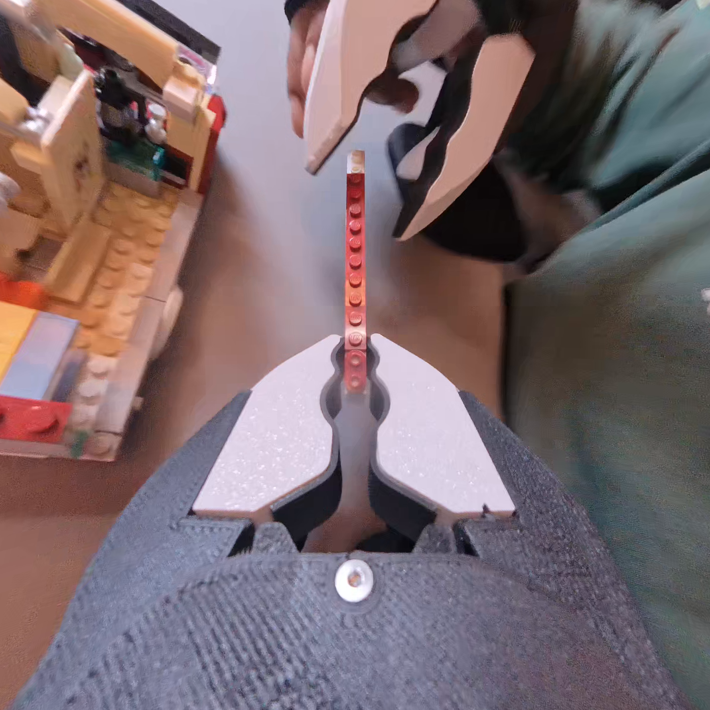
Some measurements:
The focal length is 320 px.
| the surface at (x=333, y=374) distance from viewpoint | 10 centimetres. |
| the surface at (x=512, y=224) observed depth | 34 centimetres. |
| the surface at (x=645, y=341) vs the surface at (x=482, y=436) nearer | The surface at (x=482, y=436). |
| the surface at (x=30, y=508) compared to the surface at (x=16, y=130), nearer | The surface at (x=16, y=130). |
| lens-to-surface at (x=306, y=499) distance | 7 centimetres. |
